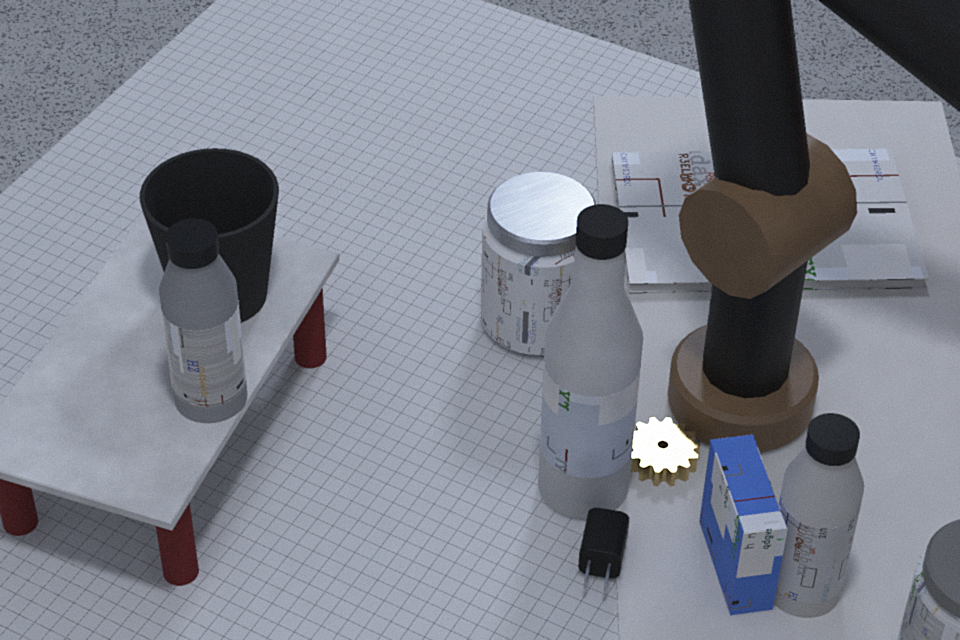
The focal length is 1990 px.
Input: Camera distance of the bottle located at (x=819, y=517) (m)?
Output: 1.17m
Input: Determine whether the box located at (x=742, y=524) is positioned at a distance of less than 3m from the camera.
Output: Yes
Input: I'd like the distance from the camera to the gear located at (x=664, y=452). Give it in m.
Output: 1.32m
Input: In this picture, how far from the camera is point (x=599, y=470) (m)?
Output: 1.26m
Input: Please identify which of point (x=806, y=259) and point (x=204, y=141) is nearest the camera.
Output: Point (x=806, y=259)
Input: depth from camera for point (x=827, y=234)
Give it in m.
Output: 1.24m
Input: Which has the lower depth value, point (x=137, y=176) or point (x=428, y=453)?
Output: Point (x=428, y=453)
